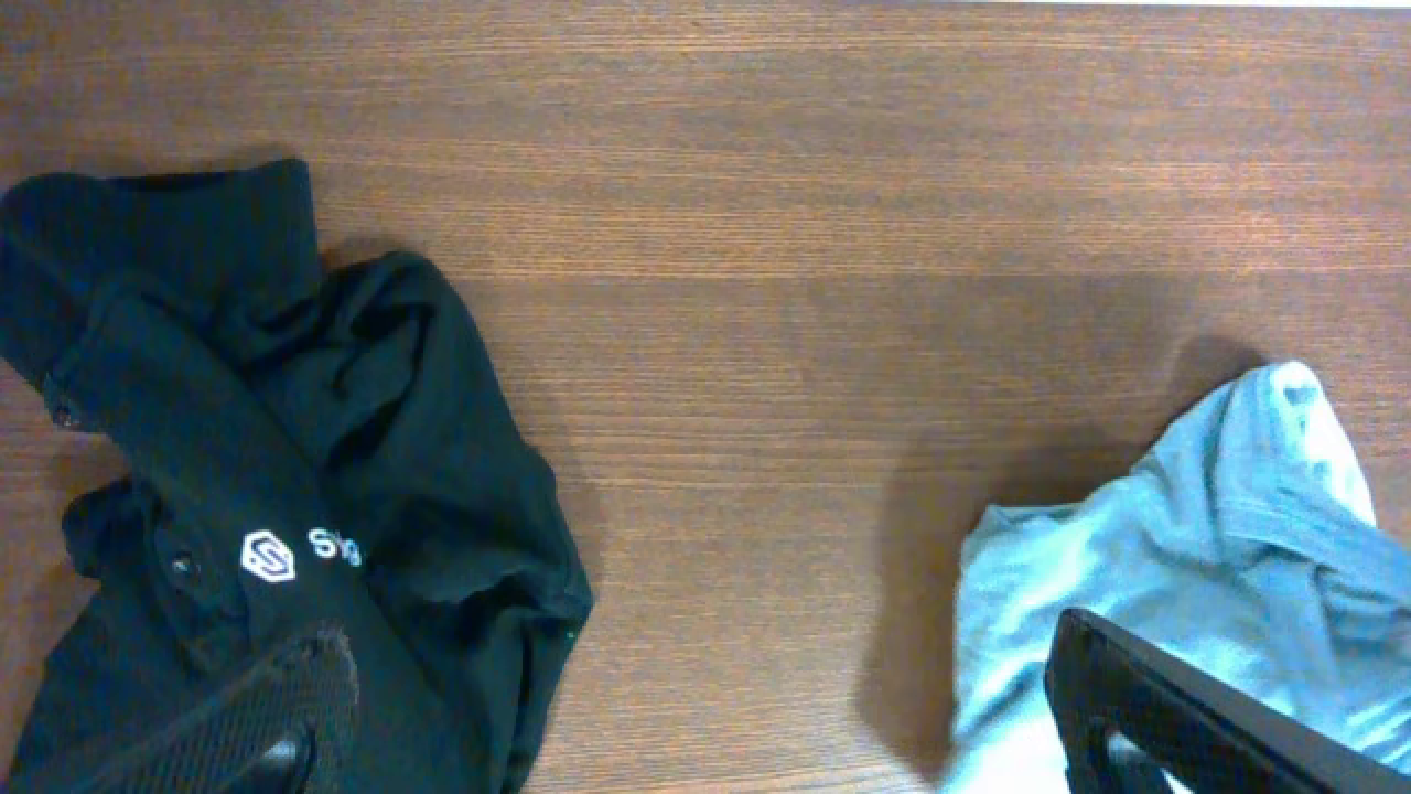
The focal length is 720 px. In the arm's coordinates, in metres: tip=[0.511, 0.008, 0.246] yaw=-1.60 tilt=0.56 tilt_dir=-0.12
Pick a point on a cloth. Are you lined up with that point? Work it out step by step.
Cloth: at (1226, 552)
Where the gripper would land: (674, 521)
Error right in the image ≈ 0.258 m
Error up in the image ≈ -0.011 m
Image right, in the arm's axes = (cos(yaw), sin(yaw)) = (cos(-1.60), sin(-1.60)) = (-0.029, -1.000)
Image up, in the arm's axes = (-sin(yaw), cos(yaw)) = (1.000, -0.029)
Move = error right × image right + error up × image up = 0.258 × (-0.029, -1.000) + (-0.011) × (1.000, -0.029) = (-0.018, -0.258) m
New position = tip + move = (0.511, 0.008) + (-0.018, -0.258) = (0.493, -0.250) m
Length of the move = √((-0.018)² + (-0.258)²) = 0.259 m
Lined up (within 0.02 m)? 0.259 ≥ 0.02, so no
